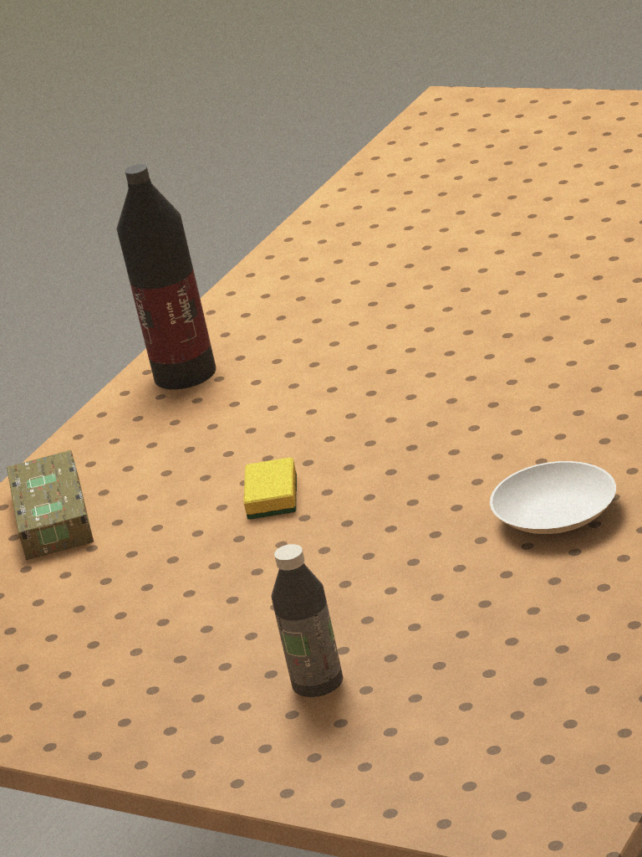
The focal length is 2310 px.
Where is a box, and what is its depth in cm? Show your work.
Location: (48, 505)
Edge pixels: (15, 513), (83, 496)
Size in the image = √((83 − 15)² + (513 − 496)²) = 70 px
True size ≈ 8.7 cm
Depth = focal length × true size / size in the image = 2310 × 8.7 / 70 = 287.1 cm
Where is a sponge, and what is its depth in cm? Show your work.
Location: (270, 488)
Edge pixels: (244, 492), (296, 484)
Size in the image = √((296 − 244)² + (492 − 484)²) = 53 px
True size ≈ 6.5 cm
Depth = focal length × true size / size in the image = 2310 × 6.5 / 53 = 283.3 cm
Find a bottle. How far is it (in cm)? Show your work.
Location: (164, 285)
Edge pixels: (134, 164), (189, 386)
Size in the image = √((189 − 134)² + (386 − 164)²) = 229 px
True size ≈ 31.7 cm
Depth = focal length × true size / size in the image = 2310 × 31.7 / 229 = 319.8 cm
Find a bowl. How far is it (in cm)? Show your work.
Location: (552, 496)
Edge pixels: (491, 497), (613, 497)
Size in the image = 613 − 491 = 122 px
True size ≈ 14.3 cm
Depth = focal length × true size / size in the image = 2310 × 14.3 / 122 = 270.8 cm
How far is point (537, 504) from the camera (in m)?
2.73
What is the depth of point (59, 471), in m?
2.94
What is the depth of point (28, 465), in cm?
296.9
